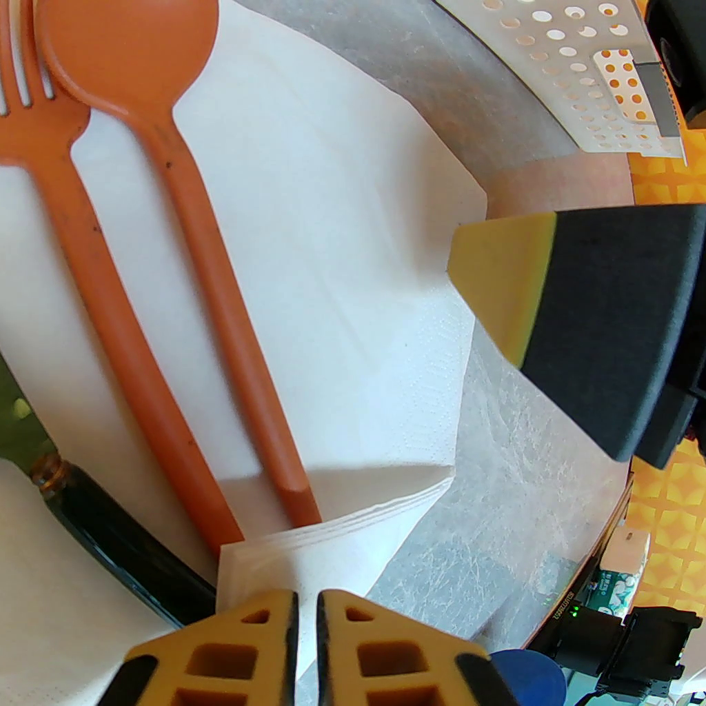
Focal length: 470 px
Query: Would the test x < width / 2 evaluate to true for the reddish-brown spoon near (183, 172)?
Result: yes
Query: Which side of the image centre has room free of the reddish-brown spoon near (183, 172), left or right?
Result: right
Query: Going by the picture, should the orange fork near (79, 228) be shifted left or right to make it more off-centre?
Result: left
Query: If the robot turned its wrist camera as little as possible so that the orange fork near (79, 228) just slipped out of view, would it turn right or left?
Result: right
